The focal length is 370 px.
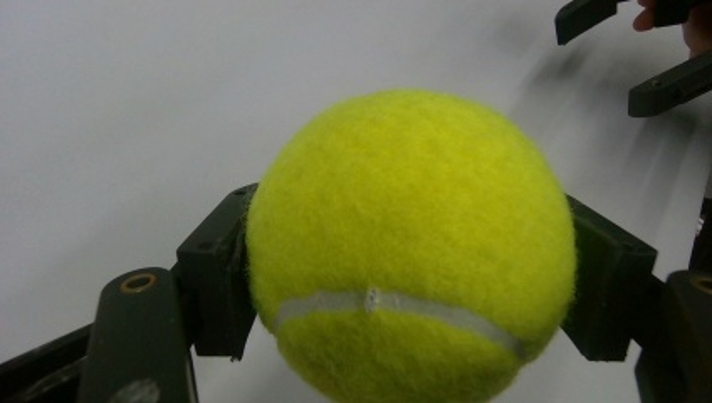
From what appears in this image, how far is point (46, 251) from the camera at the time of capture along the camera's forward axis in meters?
0.159

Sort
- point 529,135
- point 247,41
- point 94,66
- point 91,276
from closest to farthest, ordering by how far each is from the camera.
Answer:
1. point 91,276
2. point 94,66
3. point 247,41
4. point 529,135

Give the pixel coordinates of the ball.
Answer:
(412, 244)

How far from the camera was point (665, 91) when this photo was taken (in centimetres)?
18.7

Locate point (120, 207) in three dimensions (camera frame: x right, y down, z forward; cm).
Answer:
(-11.3, 0.3, 17.3)

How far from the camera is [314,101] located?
22.3 centimetres

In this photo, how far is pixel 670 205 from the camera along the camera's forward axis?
25.4 cm

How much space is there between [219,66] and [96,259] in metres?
0.126

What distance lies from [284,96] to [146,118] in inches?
2.99

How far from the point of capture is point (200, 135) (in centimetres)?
19.7

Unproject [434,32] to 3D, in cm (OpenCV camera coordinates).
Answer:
(5.9, -12.8, 27.4)

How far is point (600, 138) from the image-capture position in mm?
266

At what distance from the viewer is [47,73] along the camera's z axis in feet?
0.635

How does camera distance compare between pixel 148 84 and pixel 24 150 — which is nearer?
pixel 24 150

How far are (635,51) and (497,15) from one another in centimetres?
13.2

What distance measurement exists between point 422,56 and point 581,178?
0.456ft

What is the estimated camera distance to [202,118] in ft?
0.662

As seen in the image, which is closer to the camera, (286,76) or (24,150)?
(24,150)
